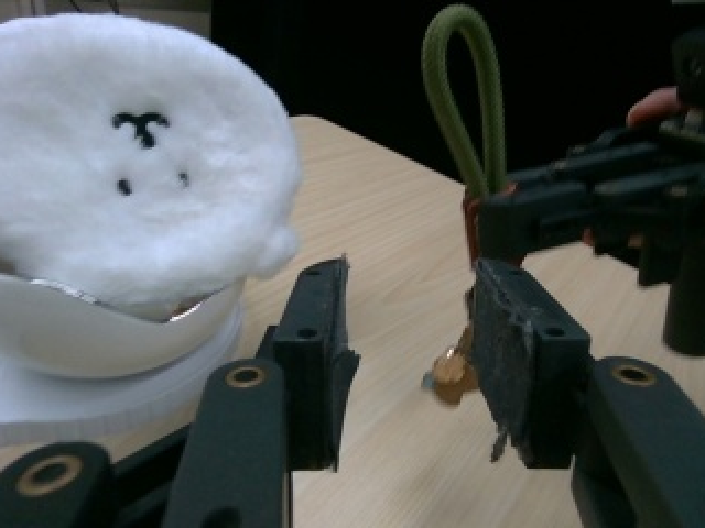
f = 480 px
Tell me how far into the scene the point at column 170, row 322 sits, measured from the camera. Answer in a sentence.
The distance between the lens and the point at column 170, row 322 is 21.2cm.
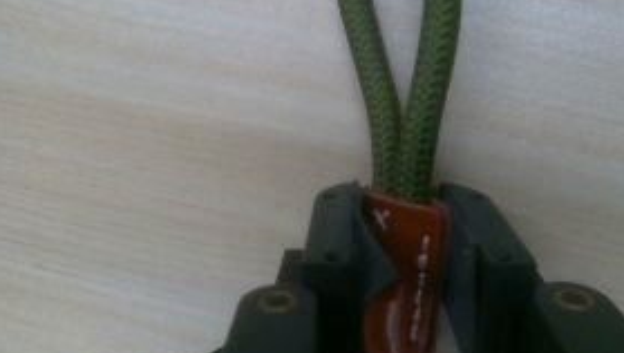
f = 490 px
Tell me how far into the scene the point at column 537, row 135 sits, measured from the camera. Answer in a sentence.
The distance between the lens and the point at column 537, row 135 is 10.6cm.
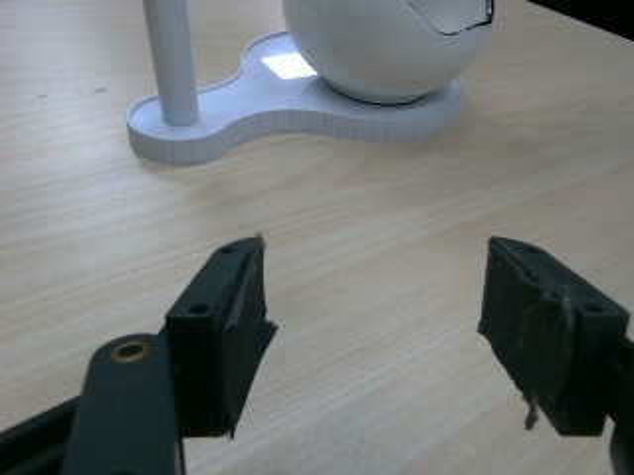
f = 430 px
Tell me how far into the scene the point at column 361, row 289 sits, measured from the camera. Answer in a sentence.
The distance between the lens and the point at column 361, row 289 is 18.3cm.
